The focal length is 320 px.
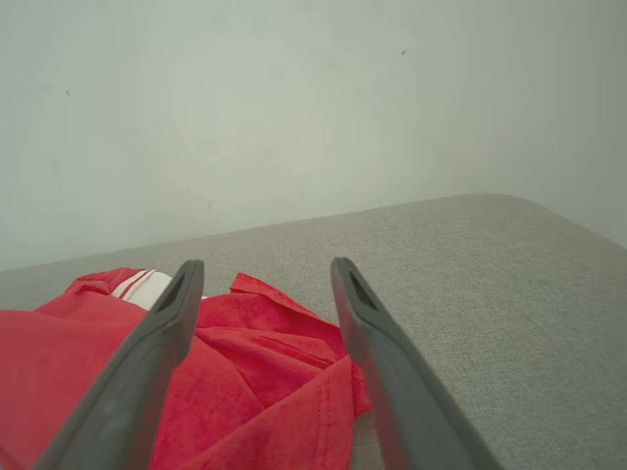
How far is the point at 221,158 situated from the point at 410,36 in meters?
0.368

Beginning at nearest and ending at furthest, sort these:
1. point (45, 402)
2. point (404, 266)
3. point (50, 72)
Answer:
point (45, 402), point (404, 266), point (50, 72)

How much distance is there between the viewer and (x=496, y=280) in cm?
29.3

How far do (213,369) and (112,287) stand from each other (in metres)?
0.207

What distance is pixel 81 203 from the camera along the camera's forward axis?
58.4 cm

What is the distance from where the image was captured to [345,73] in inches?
21.60

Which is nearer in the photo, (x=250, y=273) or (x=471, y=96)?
(x=250, y=273)

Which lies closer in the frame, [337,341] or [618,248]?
[337,341]

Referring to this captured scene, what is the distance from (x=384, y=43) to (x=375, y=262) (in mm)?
394

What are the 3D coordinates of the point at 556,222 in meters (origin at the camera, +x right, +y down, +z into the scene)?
(0.282, -0.013, 0.394)

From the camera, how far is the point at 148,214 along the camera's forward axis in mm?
605

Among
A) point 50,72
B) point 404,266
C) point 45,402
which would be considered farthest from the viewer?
point 50,72

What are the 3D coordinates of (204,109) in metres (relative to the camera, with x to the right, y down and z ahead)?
(-0.188, -0.217, 0.547)

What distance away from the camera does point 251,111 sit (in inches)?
21.90

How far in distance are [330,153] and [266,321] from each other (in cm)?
40.3

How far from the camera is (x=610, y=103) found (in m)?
0.598

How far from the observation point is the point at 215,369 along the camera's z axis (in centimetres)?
20.3

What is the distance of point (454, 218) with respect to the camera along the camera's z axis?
1.380 ft

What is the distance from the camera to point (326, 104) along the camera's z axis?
56.4cm

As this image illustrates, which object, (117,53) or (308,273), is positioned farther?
(117,53)

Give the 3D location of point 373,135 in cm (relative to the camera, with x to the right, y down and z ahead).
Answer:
(10.6, -17.5, 59.0)

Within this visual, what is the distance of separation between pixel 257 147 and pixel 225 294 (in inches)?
14.50

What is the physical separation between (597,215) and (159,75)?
0.871 m
